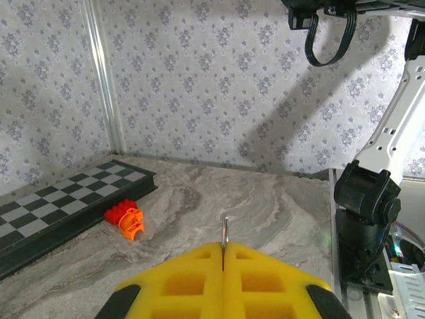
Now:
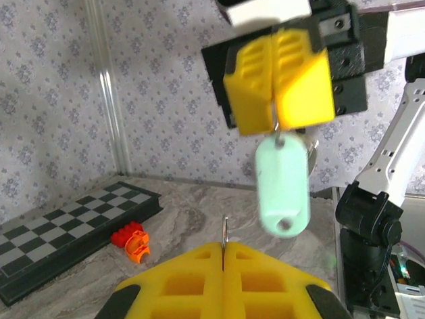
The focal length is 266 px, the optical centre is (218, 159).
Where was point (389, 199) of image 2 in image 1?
[391, 177]
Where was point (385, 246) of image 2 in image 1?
[384, 225]
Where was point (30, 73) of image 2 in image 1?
[18, 43]
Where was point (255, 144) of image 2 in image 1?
[252, 124]
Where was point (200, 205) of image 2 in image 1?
[195, 184]
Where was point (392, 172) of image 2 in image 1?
[393, 150]
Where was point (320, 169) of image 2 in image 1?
[317, 151]
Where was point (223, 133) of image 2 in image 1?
[220, 112]
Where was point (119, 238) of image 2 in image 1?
[113, 215]
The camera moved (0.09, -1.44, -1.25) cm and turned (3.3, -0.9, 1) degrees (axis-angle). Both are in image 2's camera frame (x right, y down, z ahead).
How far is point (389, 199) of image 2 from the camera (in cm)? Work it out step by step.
Same point in image 1: (391, 177)
Lens distortion: small
Without the rotation = (391, 177) rotated by (-3.3, 0.9, -1) degrees = (398, 190)
Disparity in x = 398 - 389 = 9 px, too small to triangulate
Estimated depth ≈ 38.9 cm
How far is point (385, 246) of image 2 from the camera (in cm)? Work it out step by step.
Same point in image 1: (384, 225)
Lens distortion: small
Without the rotation = (384, 225) rotated by (-3.3, 0.9, -1) degrees = (394, 239)
Disparity in x = 394 - 385 = 9 px, too small to triangulate
Estimated depth ≈ 40.2 cm
